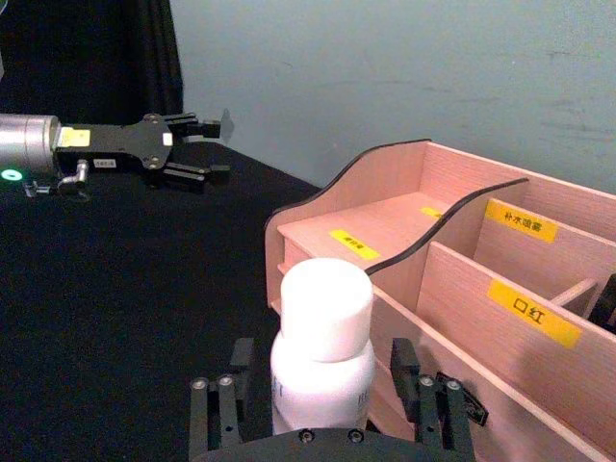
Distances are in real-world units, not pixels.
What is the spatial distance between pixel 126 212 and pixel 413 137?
40.3 centimetres

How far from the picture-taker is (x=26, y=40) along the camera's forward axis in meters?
0.731

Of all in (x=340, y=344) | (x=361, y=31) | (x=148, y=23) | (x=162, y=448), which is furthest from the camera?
(x=148, y=23)

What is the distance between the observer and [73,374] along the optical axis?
282 mm

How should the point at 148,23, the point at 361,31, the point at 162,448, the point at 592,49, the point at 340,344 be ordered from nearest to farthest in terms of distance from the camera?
the point at 340,344 < the point at 162,448 < the point at 592,49 < the point at 361,31 < the point at 148,23

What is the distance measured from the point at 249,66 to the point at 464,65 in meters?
0.427

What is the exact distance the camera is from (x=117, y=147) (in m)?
0.343

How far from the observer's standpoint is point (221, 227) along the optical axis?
50.2cm

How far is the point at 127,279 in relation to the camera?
15.37 inches

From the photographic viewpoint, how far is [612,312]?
0.623 ft

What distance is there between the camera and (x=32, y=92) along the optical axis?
0.762 m

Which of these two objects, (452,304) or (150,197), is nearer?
(452,304)

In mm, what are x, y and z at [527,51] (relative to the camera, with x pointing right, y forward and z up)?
(208, 352, 169)

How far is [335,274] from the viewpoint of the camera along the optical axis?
161 mm

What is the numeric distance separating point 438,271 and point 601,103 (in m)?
0.222

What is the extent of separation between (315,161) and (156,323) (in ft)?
1.296

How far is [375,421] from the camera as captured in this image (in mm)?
249

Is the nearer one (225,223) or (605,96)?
(605,96)

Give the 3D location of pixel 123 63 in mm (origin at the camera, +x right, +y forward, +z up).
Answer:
(-412, 852, 382)

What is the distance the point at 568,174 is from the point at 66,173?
468mm

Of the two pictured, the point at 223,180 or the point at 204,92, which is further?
the point at 204,92

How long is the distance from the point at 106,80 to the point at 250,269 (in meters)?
0.688

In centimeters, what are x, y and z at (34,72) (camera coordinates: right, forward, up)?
(-54.5, 75.4, 31.9)
